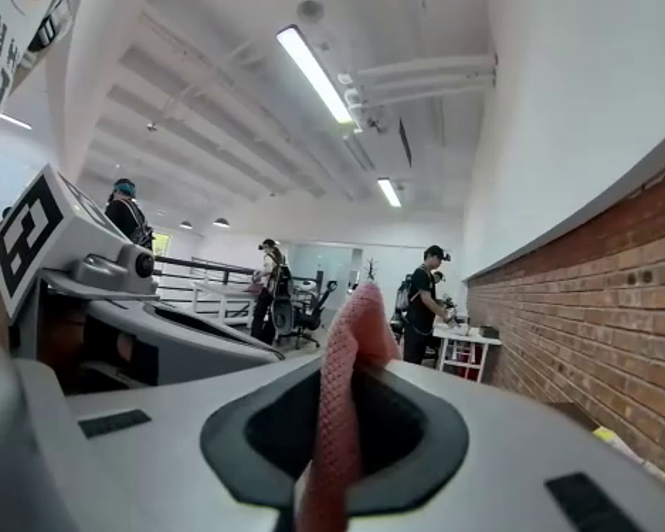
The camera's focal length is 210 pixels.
Between the surface at x=472, y=73 and the surface at x=454, y=155, the distance is 1.89 m.
The surface at x=295, y=161 and the surface at x=275, y=142 are 0.70 m apart.
Straight-line distance, the surface at x=240, y=224 to the surface at x=393, y=278: 4.52 m.
The range from the camera to the surface at x=393, y=278 is 5.39 m.
Of the surface at x=472, y=73 and the surface at x=275, y=142, the camera is farther from the surface at x=275, y=142.
The surface at x=295, y=161 is at a depth of 4.26 m.
Depth comparison of the surface at x=454, y=155 and the surface at x=240, y=224: the farther is the surface at x=240, y=224.
The z-distance from the camera to the surface at x=268, y=75 is 2.01 m.
